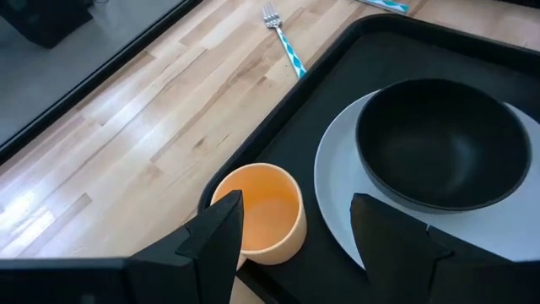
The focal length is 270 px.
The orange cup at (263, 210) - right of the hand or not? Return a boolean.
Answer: false
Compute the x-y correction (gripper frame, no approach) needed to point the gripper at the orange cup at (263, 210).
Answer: Left by 2.2 centimeters, then down by 12.6 centimeters.
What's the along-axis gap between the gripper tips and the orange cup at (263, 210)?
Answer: About 20.0 centimeters.
